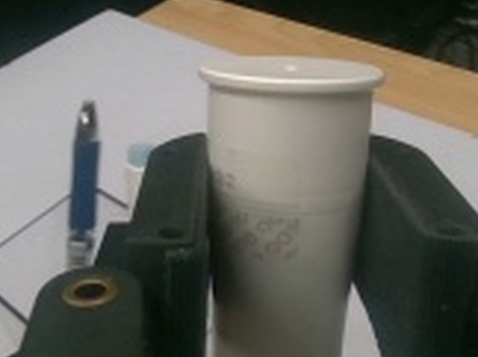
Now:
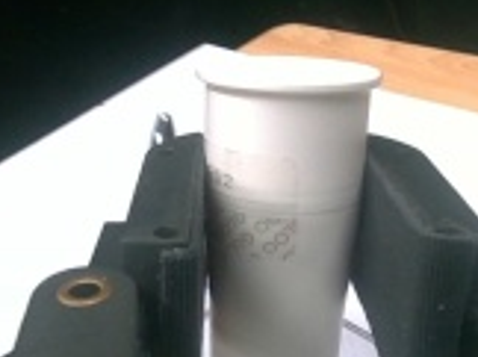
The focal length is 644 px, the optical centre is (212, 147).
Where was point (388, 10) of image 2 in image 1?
out of view
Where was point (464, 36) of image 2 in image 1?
[351, 4]
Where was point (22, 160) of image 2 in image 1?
out of view
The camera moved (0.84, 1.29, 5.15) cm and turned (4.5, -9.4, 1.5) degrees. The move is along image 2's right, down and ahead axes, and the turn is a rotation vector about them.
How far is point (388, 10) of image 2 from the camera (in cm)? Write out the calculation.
Match in image 1: out of view, so can't triangulate
Estimated depth ≈ 160.0 cm
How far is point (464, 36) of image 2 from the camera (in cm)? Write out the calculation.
Match in image 1: (351, 4)
Lens distortion: small
Corrected for the turn = (351, 4) rotated by (-4.5, 9.4, -1.5) degrees = (460, 45)
Disparity in y = 45 − 36 = 9 px, too small to triangulate
Estimated depth ≈ 163.5 cm
